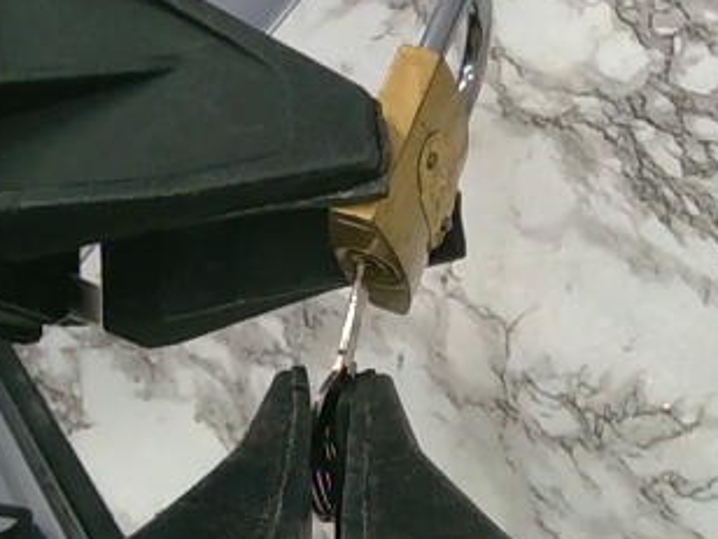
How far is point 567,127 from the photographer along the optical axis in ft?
1.469

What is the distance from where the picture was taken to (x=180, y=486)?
1.576 feet

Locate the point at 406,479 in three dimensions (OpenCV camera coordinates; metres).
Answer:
(0.005, 0.022, 0.096)

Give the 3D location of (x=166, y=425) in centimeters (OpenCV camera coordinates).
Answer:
(-10.6, 8.6, 50.6)

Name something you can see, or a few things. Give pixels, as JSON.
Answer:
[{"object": "key", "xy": [348, 323]}]

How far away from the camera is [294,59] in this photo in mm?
136

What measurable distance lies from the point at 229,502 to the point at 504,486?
0.306 m

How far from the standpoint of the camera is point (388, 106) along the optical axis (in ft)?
0.453

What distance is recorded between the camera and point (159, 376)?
0.526m

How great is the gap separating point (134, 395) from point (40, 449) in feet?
0.250

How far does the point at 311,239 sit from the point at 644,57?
31.6cm

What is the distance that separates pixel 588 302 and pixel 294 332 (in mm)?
161

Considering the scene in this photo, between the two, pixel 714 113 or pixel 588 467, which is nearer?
pixel 588 467

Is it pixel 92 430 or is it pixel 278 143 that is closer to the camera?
pixel 278 143

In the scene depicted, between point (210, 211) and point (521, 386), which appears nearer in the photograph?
point (210, 211)

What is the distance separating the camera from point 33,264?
181 mm

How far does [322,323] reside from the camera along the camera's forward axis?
18.76 inches

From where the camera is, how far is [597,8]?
471mm
